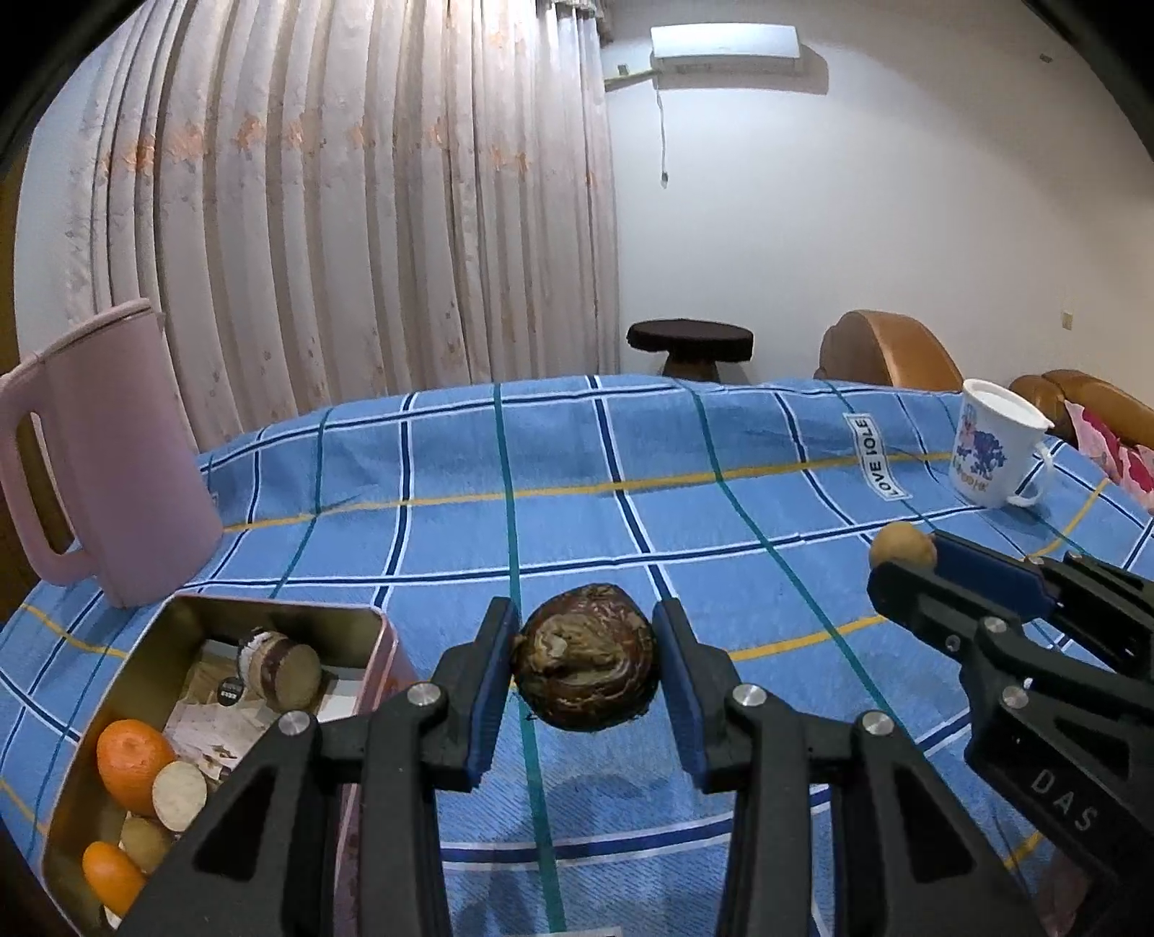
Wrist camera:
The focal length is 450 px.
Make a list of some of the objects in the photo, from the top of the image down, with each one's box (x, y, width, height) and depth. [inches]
brown leather chair: [814, 311, 340, 137], 41.0 in
black round stool: [627, 319, 127, 63], 74.7 in

